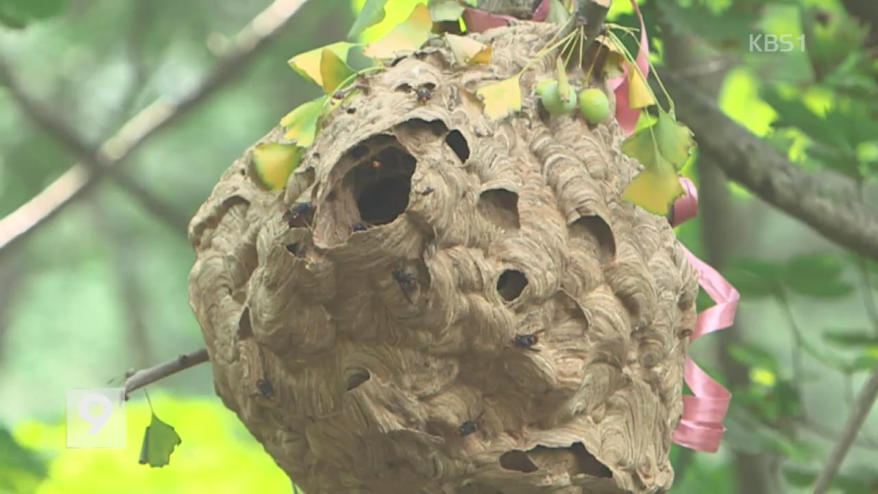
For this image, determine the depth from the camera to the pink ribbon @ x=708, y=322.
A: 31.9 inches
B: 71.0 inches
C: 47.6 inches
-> C
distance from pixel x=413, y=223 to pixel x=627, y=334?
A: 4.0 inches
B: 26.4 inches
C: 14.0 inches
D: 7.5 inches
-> D
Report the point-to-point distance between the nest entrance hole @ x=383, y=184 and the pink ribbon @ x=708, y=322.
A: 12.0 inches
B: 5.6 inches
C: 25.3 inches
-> A
